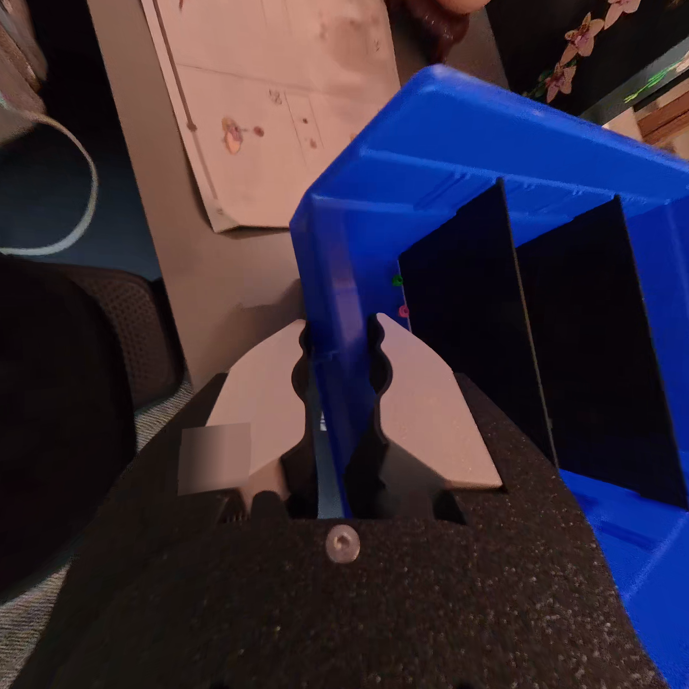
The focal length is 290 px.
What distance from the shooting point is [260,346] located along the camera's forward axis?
0.106 m

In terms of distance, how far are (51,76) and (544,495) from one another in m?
0.288

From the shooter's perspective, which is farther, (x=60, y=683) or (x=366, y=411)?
(x=366, y=411)

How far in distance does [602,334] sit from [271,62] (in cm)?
28.2

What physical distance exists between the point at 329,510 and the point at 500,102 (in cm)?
18.6

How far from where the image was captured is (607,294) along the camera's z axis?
0.625ft

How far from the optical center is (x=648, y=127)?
5.997 feet

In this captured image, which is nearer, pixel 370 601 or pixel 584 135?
pixel 370 601

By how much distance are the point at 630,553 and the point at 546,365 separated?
0.403ft

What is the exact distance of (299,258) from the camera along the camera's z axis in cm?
12.6

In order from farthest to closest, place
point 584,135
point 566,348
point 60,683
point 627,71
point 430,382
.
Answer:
point 627,71, point 566,348, point 584,135, point 430,382, point 60,683

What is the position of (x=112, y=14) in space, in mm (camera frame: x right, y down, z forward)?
(-117, -166, 146)

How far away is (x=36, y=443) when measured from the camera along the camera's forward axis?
0.100 metres

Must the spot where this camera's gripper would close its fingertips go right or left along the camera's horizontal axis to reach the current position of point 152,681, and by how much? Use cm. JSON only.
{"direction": "left", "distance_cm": 2.3}

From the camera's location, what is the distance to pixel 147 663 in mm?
38

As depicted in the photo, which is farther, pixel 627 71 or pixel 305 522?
pixel 627 71

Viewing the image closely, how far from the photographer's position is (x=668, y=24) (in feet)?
0.721

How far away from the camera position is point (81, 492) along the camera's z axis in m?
0.105

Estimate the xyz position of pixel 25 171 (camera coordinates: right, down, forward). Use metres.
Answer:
(-0.183, -0.099, 0.166)

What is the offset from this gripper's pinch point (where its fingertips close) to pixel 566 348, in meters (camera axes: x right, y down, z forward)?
(0.169, 0.013, 0.075)

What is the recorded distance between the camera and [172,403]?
0.151 m

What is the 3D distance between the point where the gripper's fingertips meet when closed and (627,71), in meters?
0.340

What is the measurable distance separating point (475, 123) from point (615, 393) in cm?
20.3

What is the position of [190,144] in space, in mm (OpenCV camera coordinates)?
(-82, -106, 153)

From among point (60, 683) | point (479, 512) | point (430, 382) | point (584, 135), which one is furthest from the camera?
point (584, 135)

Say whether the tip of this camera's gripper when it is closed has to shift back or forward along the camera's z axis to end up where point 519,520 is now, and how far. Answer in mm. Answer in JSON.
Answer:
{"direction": "back", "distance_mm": 87}

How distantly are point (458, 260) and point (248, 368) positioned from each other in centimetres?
11.9
